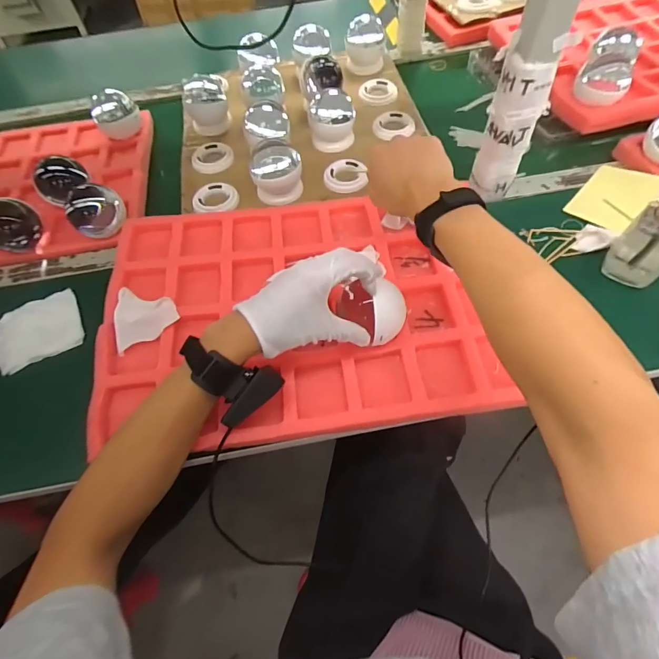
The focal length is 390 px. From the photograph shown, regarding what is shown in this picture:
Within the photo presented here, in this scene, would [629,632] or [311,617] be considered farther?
[311,617]

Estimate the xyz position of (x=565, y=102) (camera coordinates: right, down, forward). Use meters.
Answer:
(0.391, -0.375, 0.647)

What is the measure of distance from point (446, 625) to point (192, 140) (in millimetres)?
817

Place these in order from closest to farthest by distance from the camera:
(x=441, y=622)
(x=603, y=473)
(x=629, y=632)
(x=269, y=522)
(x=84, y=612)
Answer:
1. (x=629, y=632)
2. (x=603, y=473)
3. (x=84, y=612)
4. (x=441, y=622)
5. (x=269, y=522)

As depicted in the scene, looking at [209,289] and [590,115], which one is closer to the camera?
[209,289]

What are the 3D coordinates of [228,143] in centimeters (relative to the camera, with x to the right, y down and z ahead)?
(-17.7, -32.7, 68.7)

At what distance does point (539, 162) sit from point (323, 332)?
21.30 inches

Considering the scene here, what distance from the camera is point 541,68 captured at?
42.5 centimetres

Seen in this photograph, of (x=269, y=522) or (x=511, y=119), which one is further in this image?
(x=269, y=522)

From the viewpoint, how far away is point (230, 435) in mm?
400

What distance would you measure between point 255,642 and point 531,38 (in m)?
1.221

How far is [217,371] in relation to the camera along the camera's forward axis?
1.178 feet

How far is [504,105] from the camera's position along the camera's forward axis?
470 mm

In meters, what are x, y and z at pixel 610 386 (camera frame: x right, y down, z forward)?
(0.154, 0.031, 0.214)

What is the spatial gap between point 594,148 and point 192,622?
1269 mm

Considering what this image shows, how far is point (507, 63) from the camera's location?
0.448 meters

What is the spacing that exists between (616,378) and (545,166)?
58.9 centimetres

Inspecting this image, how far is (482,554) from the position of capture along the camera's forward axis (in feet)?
1.583

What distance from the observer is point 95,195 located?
54.0 centimetres

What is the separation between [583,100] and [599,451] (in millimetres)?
671

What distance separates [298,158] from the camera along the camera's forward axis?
1.867 ft

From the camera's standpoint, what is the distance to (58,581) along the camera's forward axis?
1.057 ft

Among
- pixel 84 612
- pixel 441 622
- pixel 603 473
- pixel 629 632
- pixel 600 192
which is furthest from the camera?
pixel 600 192
